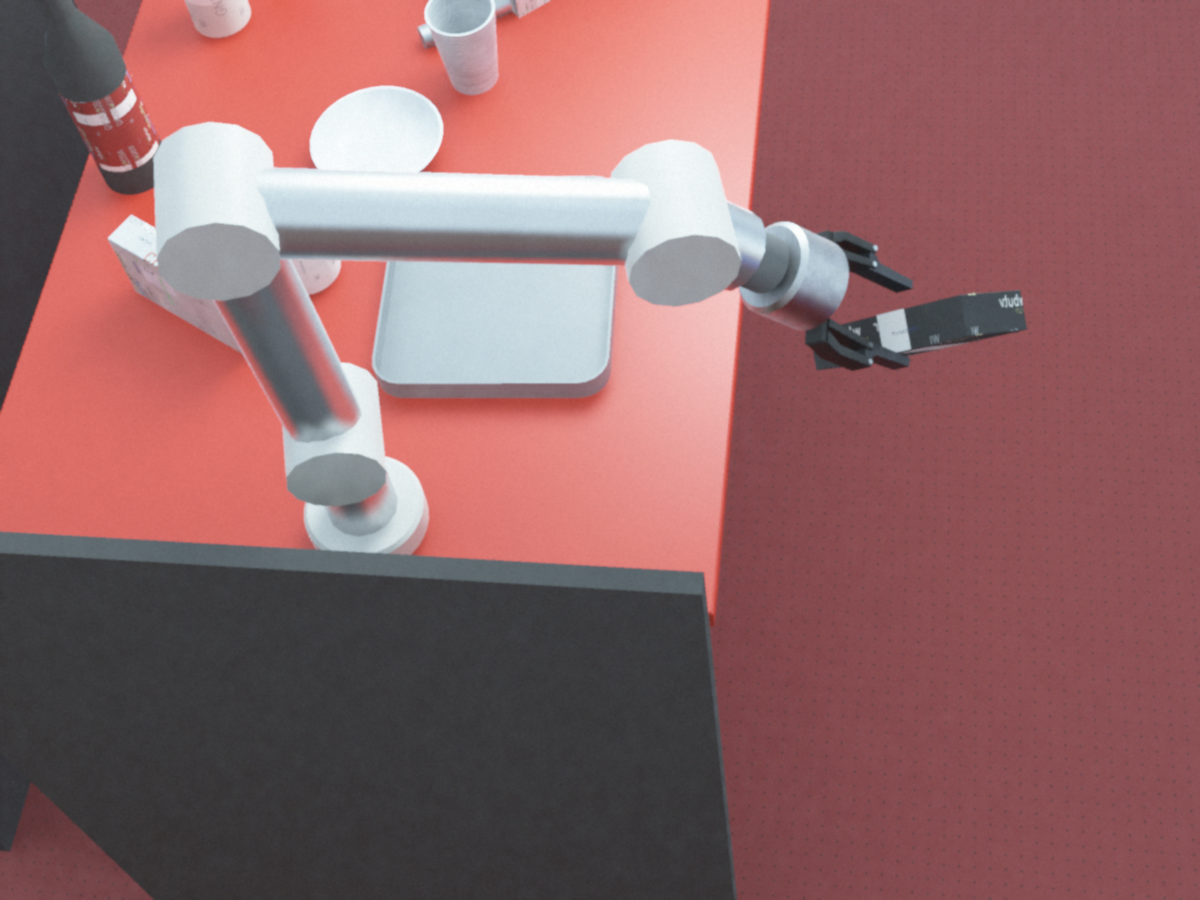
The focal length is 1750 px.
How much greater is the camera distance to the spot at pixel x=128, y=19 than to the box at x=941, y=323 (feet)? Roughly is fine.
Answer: around 6ft
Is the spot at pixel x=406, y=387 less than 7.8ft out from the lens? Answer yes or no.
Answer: yes
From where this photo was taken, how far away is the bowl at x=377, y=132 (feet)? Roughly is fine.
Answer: around 6ft
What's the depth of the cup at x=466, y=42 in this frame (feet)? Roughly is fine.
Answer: around 6ft
